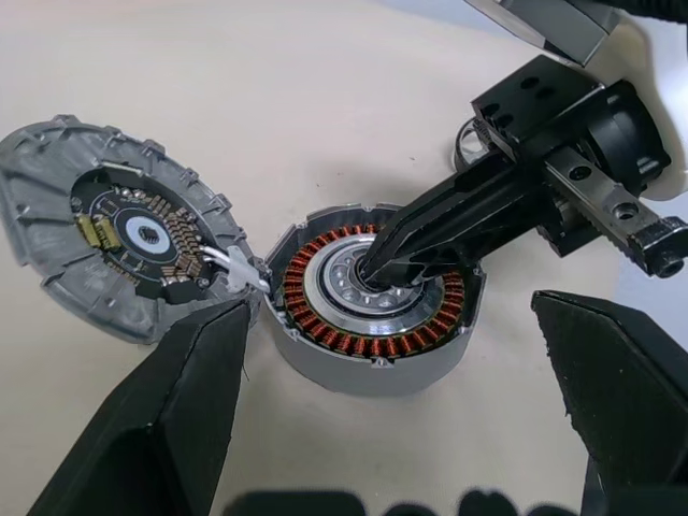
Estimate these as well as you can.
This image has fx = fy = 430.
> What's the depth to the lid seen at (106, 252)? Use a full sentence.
In this image, the depth of the lid seen at (106, 252) is roughly 10.8 cm.
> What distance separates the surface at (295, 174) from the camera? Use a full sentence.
The surface at (295, 174) lies at roughly 23.8 cm from the camera.
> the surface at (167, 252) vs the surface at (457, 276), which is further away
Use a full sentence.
Given the surface at (167, 252) and the surface at (457, 276), the farther one from the lens is the surface at (457, 276).
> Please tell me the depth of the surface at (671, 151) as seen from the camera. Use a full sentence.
As far as I can tell, the surface at (671, 151) is 11.5 cm from the camera.
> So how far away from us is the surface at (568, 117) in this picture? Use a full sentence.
The camera depth at the surface at (568, 117) is 11.7 cm.
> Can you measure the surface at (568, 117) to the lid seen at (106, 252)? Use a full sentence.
The vector from the surface at (568, 117) to the lid seen at (106, 252) has a length of 12.8 cm.
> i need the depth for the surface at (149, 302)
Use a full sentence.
The surface at (149, 302) appears at a camera distance of 10.5 cm.
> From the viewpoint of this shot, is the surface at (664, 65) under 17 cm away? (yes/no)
Yes.
